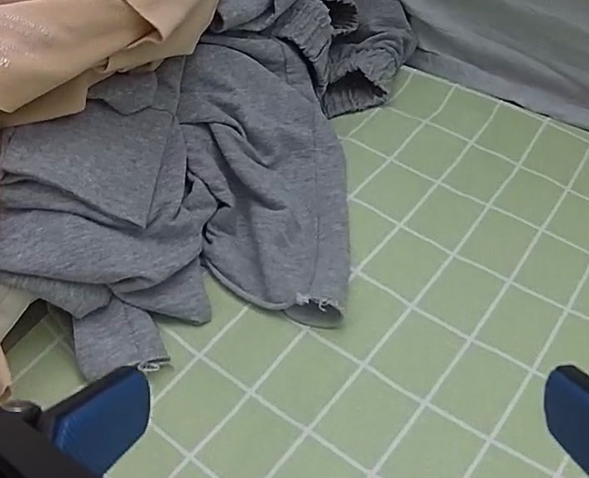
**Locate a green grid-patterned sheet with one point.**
(505, 241)

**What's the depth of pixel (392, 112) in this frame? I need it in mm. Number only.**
446

